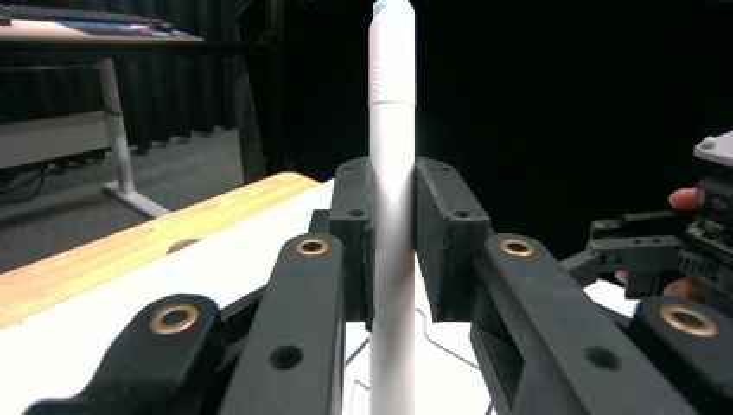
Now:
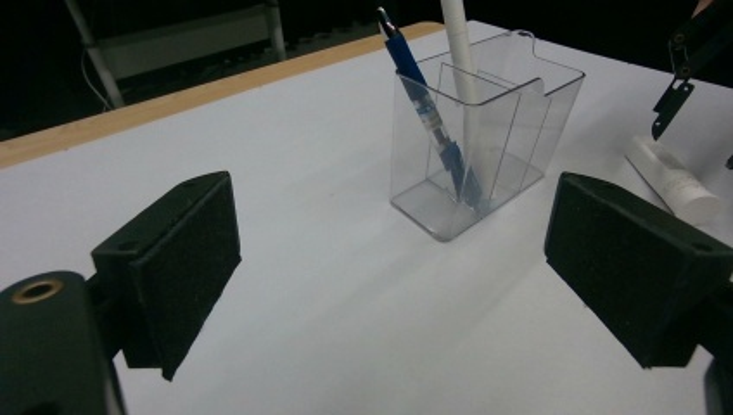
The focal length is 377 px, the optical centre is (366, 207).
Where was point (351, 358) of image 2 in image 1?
out of view
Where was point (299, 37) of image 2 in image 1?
[152, 140]
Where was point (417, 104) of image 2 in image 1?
out of view
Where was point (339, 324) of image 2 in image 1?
out of view
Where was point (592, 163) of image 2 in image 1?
out of view
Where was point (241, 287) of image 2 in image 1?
out of view
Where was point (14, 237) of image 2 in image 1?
out of view
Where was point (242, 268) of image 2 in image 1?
out of view
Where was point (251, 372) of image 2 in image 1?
out of view
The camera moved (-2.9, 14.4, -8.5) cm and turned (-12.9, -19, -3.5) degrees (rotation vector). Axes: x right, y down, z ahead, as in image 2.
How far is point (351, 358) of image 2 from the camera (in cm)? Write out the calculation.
Match in image 1: out of view, so can't triangulate
Depth by eye ≈ 19.9 cm
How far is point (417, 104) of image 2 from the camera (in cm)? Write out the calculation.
Match in image 1: out of view, so can't triangulate
Depth by eye ≈ 21.8 cm
